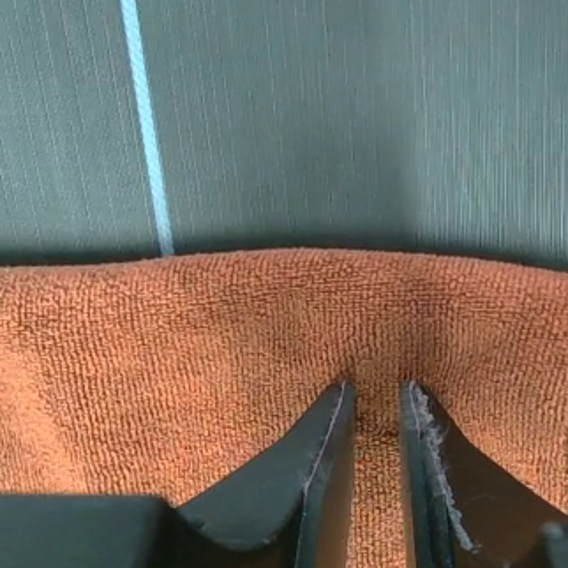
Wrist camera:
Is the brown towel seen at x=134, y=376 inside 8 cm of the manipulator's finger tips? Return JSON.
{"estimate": true}
